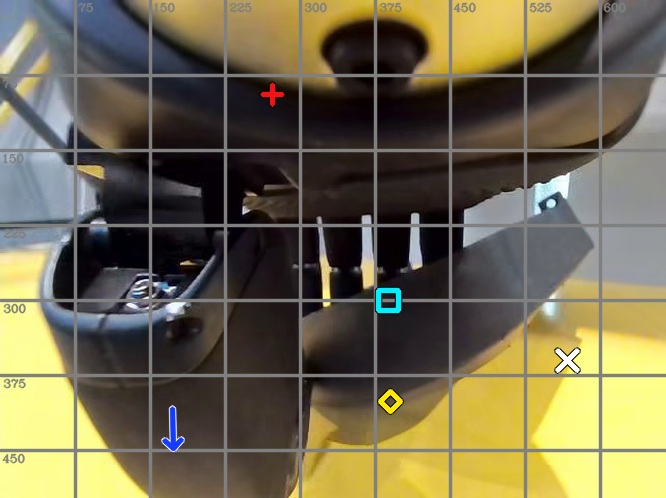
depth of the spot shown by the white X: 166 mm
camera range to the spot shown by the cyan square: 95 mm
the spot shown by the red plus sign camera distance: 50 mm
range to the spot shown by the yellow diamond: 83 mm
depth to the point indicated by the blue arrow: 56 mm
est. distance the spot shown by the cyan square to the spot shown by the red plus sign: 65 mm
